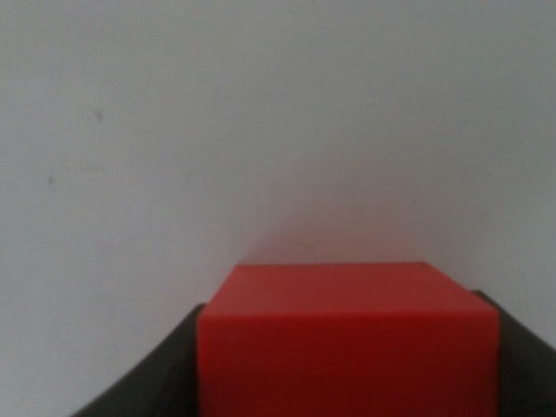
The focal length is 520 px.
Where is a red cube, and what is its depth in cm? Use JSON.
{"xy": [359, 339], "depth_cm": 9.9}
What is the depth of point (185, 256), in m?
0.139
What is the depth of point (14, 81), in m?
0.131
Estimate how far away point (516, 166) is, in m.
0.152
